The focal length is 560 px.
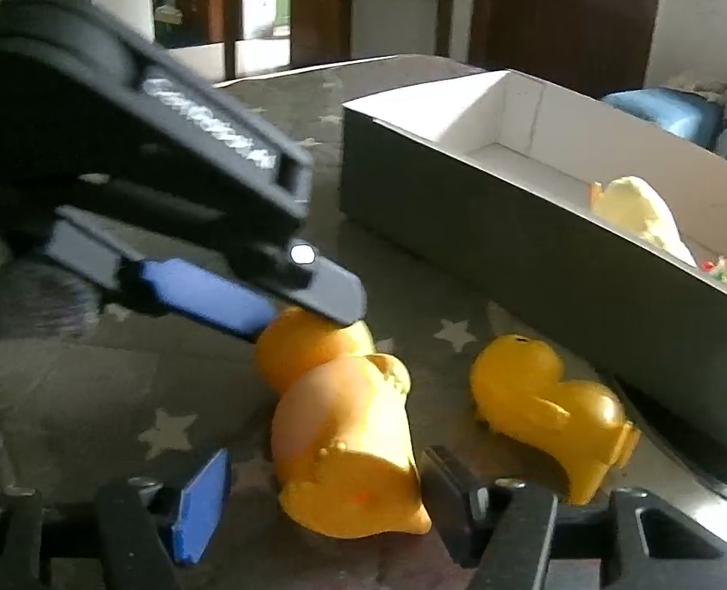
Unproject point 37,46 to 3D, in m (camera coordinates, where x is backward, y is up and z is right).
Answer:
(-0.084, 0.047, -0.059)

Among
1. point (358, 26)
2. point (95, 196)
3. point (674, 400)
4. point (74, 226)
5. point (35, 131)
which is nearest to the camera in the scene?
point (35, 131)

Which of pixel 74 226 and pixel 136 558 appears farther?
pixel 74 226

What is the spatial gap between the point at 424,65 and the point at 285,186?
0.694 meters

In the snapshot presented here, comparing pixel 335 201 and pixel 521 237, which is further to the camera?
pixel 335 201

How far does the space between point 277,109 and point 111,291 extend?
0.396 meters

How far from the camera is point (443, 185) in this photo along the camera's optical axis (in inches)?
10.71

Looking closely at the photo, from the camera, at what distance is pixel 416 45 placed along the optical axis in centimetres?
263.1

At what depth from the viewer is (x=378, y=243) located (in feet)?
1.072

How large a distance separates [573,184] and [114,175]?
36.9cm

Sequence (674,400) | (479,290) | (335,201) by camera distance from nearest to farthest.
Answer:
(674,400)
(479,290)
(335,201)

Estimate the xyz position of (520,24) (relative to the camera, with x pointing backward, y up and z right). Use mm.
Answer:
(-2340, 1266, 747)

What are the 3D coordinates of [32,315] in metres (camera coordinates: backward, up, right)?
(-0.129, -0.005, -0.086)

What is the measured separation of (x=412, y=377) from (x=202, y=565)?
0.120 meters

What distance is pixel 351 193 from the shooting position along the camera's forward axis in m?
0.327

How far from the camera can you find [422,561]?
0.549 feet

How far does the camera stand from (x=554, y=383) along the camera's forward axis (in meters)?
0.191

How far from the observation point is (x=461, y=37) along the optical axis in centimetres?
241.1

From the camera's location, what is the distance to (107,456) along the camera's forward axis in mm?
190

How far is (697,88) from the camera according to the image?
1435 mm

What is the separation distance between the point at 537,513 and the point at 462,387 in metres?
0.154

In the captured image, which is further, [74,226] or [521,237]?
[521,237]

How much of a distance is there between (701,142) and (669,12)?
678mm
